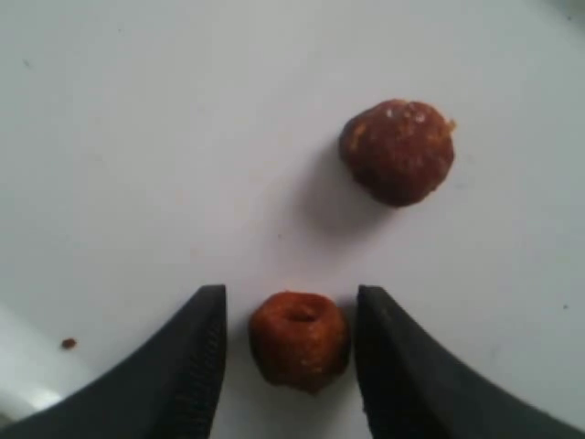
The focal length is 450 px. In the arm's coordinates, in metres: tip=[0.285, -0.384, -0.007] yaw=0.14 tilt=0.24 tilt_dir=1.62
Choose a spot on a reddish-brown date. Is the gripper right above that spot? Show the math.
Reddish-brown date: pixel (301, 341)
Spot straight below the gripper: (296, 318)
Gap right in the picture: about 0.001 m
Gap up in the picture: about -0.001 m
Picture right, in the arm's axes = (cos(yaw), sin(yaw)) = (cos(0.14), sin(0.14)) = (0.990, 0.140)
Picture up, in the arm's axes = (-sin(yaw), cos(yaw)) = (-0.140, 0.990)
Move = gap right * picture right + gap up * picture up = 0.001 * (0.990, 0.140) + (-0.001) * (-0.140, 0.990) = (0.001, -0.001) m
New position = tip + move = (0.285, -0.384) + (0.001, -0.001) = (0.286, -0.385) m
Distance to move = sqrt(0.001^2 + (-0.001)^2) = 0.001 m
Lined up (within 0.02 m)? 0.001 < 0.02, so yes
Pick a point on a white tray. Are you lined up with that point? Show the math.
White tray: pixel (138, 137)
Spot straight below the gripper: (296, 318)
Gap right in the picture: about -0.044 m
Gap up in the picture: about 0.048 m
Picture right, in the arm's axes = (cos(yaw), sin(yaw)) = (cos(0.14), sin(0.14)) = (0.990, 0.140)
Picture up, in the arm's axes = (-sin(yaw), cos(yaw)) = (-0.140, 0.990)
Move = gap right * picture right + gap up * picture up = -0.044 * (0.990, 0.140) + 0.048 * (-0.140, 0.990) = (-0.050, 0.041) m
New position = tip + move = (0.285, -0.384) + (-0.050, 0.041) = (0.235, -0.343) m
Distance to move = sqrt((-0.050)^2 + 0.041^2) = 0.065 m
Lined up (within 0.02 m)? 0.065 >= 0.02, so no
